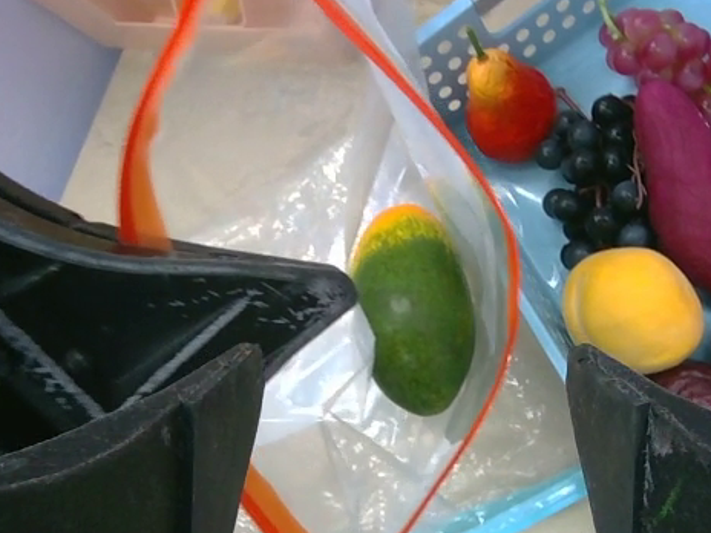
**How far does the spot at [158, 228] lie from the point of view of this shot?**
6.8 in

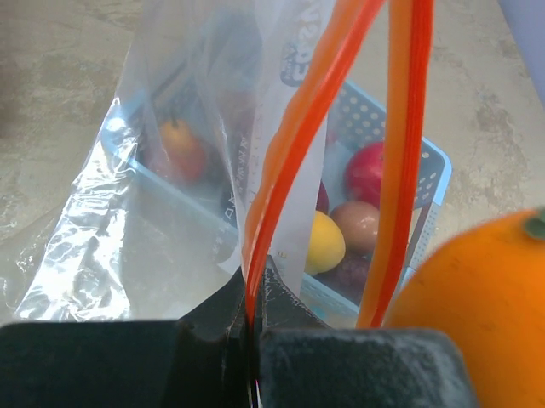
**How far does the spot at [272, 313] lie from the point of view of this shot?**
3.3 in

